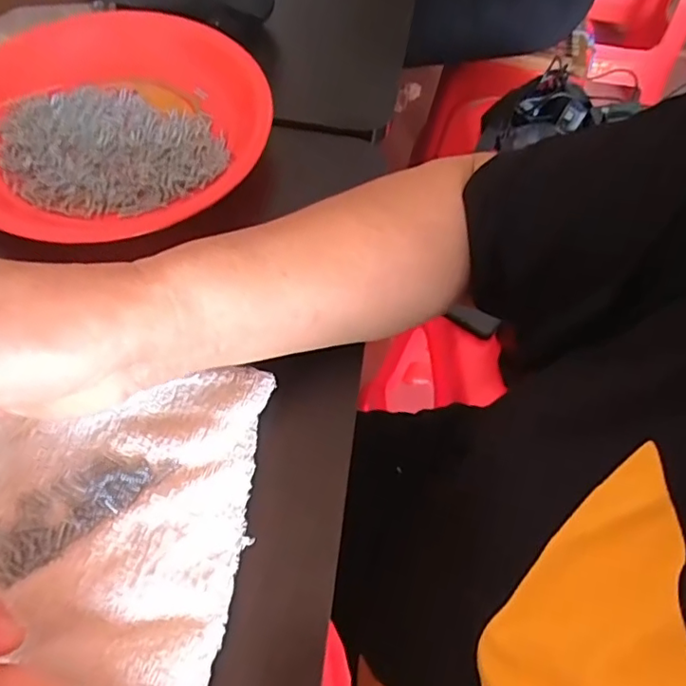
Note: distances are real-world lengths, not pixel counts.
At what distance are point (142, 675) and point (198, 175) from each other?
30.7 centimetres

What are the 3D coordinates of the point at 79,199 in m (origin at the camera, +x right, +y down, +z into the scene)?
(-0.181, -0.098, 0.390)

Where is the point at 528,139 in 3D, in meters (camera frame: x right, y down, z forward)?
(0.267, -0.294, 0.838)

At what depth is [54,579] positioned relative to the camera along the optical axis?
251 mm

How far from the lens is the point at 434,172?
0.333 metres

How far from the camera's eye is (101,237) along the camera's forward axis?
0.357 m

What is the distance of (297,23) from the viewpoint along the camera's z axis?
0.651m

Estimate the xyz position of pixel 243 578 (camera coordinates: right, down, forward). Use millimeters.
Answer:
(-47, 110, 268)

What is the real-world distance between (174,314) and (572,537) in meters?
0.172

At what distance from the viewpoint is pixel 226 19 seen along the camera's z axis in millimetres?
492

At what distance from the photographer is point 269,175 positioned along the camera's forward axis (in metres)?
0.478

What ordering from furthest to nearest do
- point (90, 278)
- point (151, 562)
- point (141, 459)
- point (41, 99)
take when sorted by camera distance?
point (41, 99)
point (141, 459)
point (151, 562)
point (90, 278)

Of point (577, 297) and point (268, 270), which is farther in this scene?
point (577, 297)

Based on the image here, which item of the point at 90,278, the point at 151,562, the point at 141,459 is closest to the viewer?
the point at 90,278

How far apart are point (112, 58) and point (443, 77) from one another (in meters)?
0.835

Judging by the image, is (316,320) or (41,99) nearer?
(316,320)

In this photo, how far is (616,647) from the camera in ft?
0.624

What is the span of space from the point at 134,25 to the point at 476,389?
0.486 m

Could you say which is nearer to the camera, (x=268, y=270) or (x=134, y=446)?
(x=268, y=270)

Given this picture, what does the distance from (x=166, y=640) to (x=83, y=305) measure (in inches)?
5.60

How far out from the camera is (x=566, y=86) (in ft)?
3.057

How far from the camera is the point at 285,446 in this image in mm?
312

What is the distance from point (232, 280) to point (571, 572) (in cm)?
17.3
